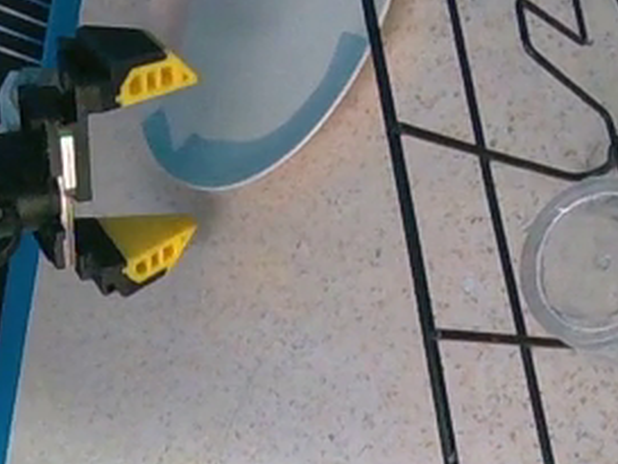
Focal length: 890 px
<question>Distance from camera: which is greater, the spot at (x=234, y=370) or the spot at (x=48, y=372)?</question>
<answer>the spot at (x=48, y=372)</answer>
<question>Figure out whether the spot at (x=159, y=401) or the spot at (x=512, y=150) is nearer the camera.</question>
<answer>the spot at (x=512, y=150)</answer>
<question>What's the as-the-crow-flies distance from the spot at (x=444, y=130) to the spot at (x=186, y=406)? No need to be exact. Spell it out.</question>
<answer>twenty-five centimetres</answer>
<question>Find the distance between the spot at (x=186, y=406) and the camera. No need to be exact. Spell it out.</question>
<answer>fifty-eight centimetres</answer>
